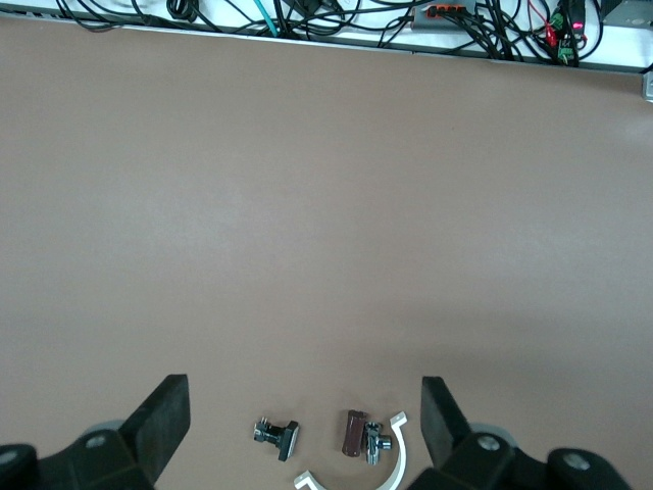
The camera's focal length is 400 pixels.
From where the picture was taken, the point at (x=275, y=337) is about 62.7 cm away.
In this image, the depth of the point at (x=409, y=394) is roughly 62.3 cm.
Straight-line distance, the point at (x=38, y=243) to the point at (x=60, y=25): 35.8 cm.
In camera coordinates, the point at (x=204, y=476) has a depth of 61.9 cm.
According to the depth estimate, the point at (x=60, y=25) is 64.1 cm from the camera.
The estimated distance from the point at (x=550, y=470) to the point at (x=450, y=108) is 62.7 cm.
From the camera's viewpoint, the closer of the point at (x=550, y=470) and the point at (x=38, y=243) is the point at (x=550, y=470).
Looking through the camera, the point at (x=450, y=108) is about 63.8 cm away.
